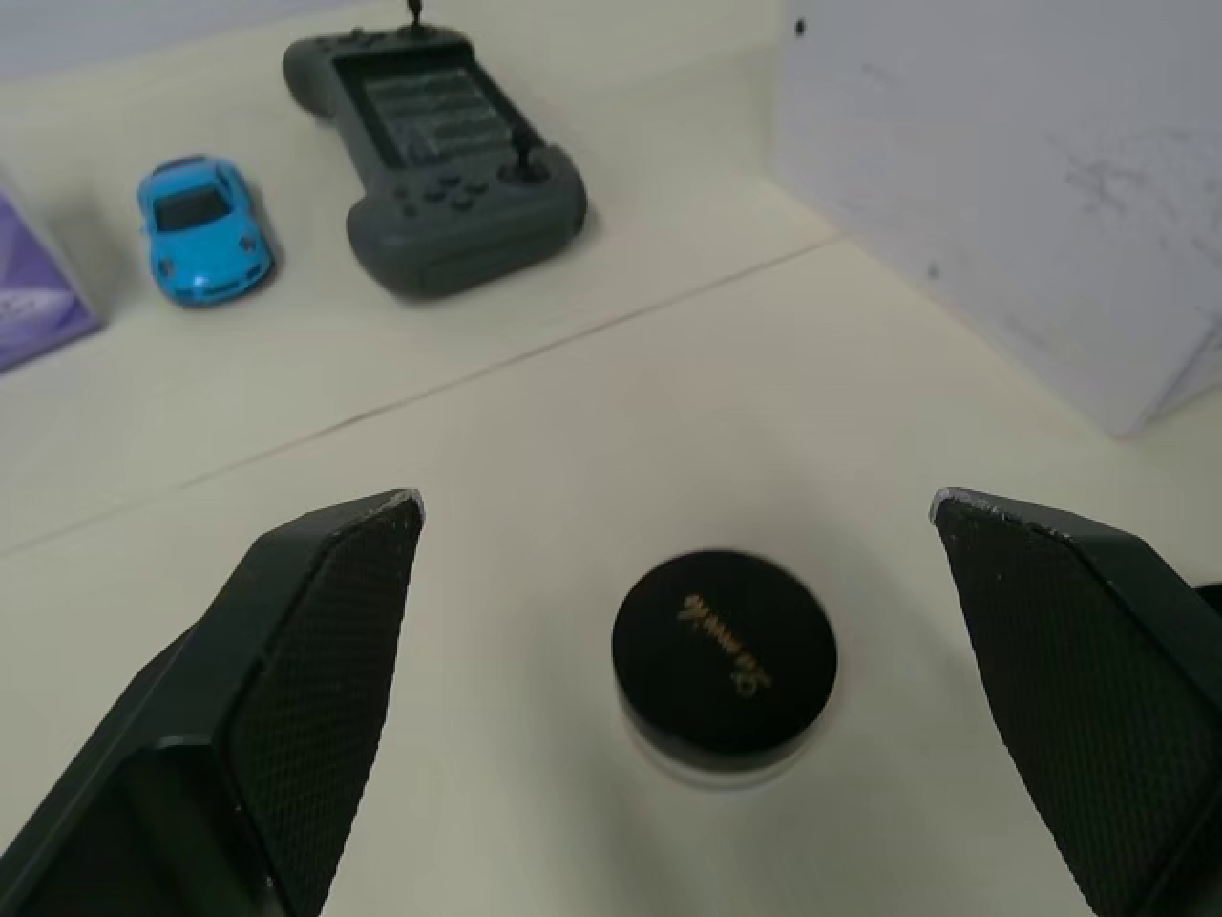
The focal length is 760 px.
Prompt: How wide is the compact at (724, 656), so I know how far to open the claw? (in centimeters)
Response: about 4.9 cm

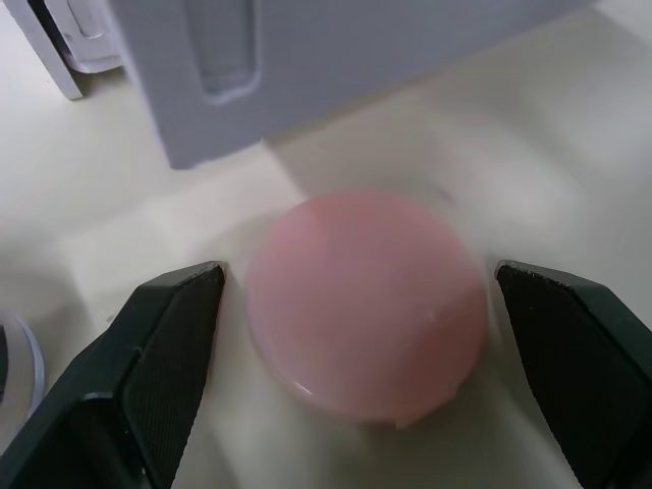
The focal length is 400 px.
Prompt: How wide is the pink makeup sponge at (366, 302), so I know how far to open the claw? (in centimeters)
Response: about 5.3 cm

